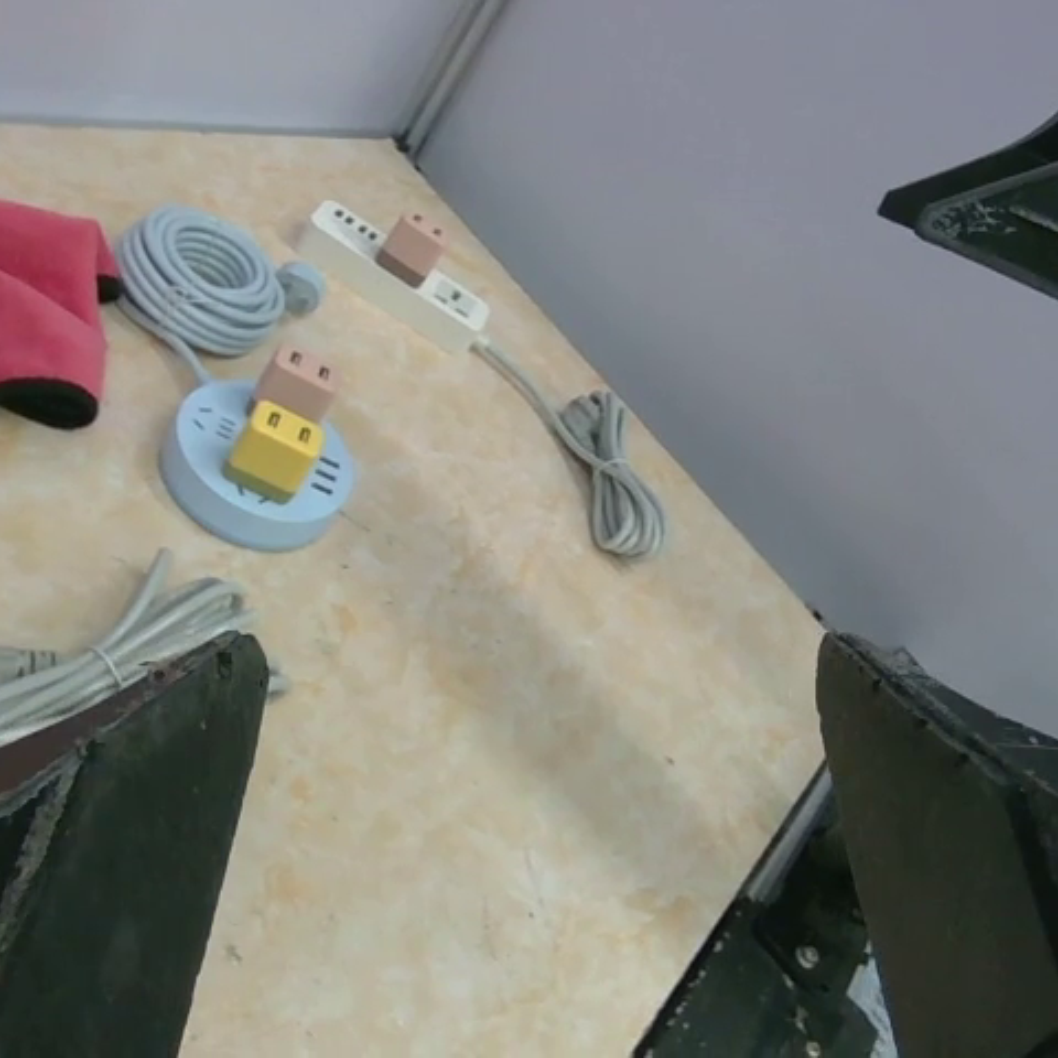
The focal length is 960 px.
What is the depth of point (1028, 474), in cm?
79.7
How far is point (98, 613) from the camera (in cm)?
46.6
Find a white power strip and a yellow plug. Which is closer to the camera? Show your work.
White power strip: at (342, 241), depth ≈ 73.8 cm
Yellow plug: at (276, 446), depth ≈ 50.4 cm
Compare the depths: 50.4 < 73.8
Closer: yellow plug
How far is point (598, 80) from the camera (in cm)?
89.9
